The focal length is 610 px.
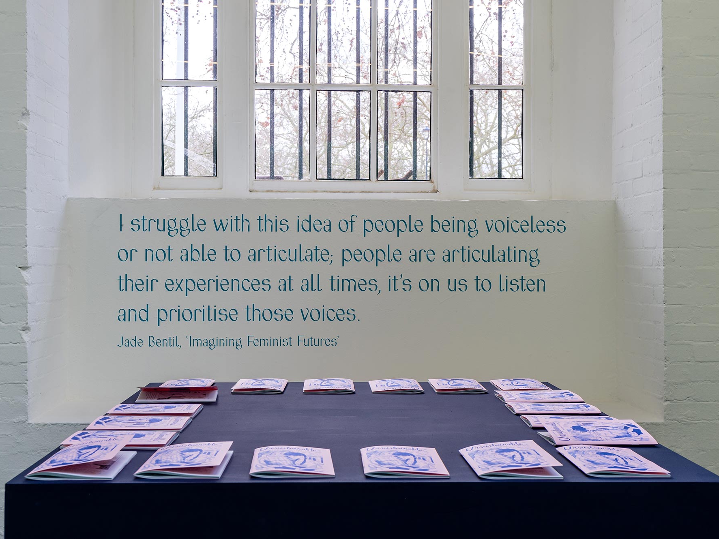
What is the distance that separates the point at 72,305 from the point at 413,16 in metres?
2.25

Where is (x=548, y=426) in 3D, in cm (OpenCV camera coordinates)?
(49, 41, 156)

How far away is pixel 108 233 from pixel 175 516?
194 cm

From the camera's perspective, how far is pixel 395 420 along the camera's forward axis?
5.59 ft

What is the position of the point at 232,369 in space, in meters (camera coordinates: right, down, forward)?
(-0.60, 0.48, 2.88)

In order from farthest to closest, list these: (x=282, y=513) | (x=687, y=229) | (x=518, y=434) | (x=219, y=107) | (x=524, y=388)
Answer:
(x=219, y=107) → (x=687, y=229) → (x=524, y=388) → (x=518, y=434) → (x=282, y=513)

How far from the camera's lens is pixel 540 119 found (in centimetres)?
321

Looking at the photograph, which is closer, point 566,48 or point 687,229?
point 687,229

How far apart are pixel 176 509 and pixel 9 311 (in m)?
1.74

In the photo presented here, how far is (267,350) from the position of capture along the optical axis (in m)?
2.89

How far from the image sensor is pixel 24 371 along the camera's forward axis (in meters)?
2.55

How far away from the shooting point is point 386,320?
289 cm

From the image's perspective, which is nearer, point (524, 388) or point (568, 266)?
point (524, 388)

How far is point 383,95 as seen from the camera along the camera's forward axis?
3.21 meters

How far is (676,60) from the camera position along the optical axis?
259 centimetres

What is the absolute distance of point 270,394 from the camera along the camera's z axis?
2.01 meters

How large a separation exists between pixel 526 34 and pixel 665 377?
189 cm

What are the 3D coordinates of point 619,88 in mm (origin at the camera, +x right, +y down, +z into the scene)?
(1273, -884, 2952)

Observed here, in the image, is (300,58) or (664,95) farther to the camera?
(300,58)

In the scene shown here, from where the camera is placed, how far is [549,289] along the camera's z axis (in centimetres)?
290

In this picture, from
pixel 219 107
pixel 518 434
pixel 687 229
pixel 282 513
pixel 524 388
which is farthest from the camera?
pixel 219 107

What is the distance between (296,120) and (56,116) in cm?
113

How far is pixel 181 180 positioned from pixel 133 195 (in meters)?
0.26
